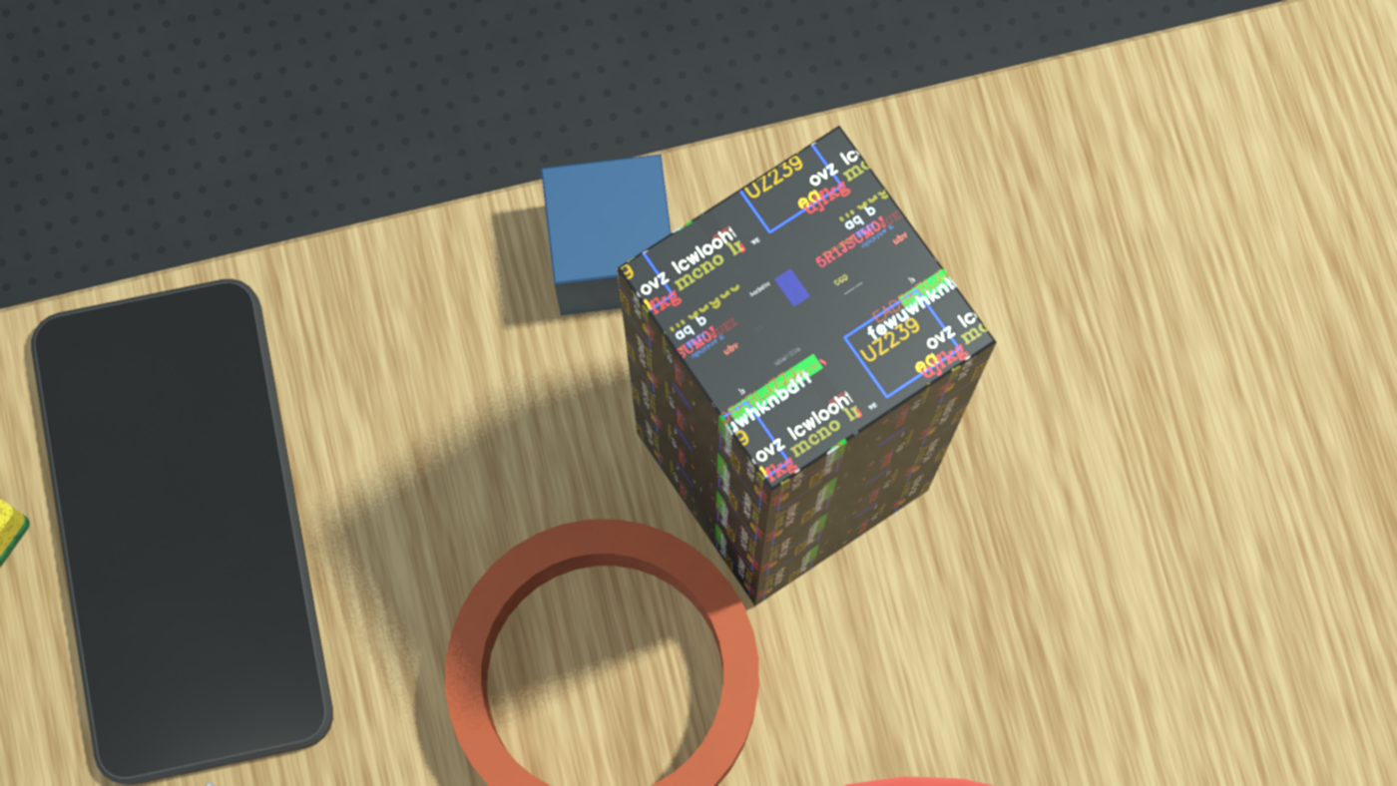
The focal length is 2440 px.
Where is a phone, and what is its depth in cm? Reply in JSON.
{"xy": [180, 533], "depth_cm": 78.8}
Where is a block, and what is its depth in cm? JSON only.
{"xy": [601, 225], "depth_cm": 78.0}
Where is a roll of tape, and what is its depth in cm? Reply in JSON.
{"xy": [584, 553], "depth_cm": 77.1}
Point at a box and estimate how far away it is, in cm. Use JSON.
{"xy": [797, 362], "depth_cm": 61.0}
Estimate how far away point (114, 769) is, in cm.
77.1
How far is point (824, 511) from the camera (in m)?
0.692
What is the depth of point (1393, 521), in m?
0.797
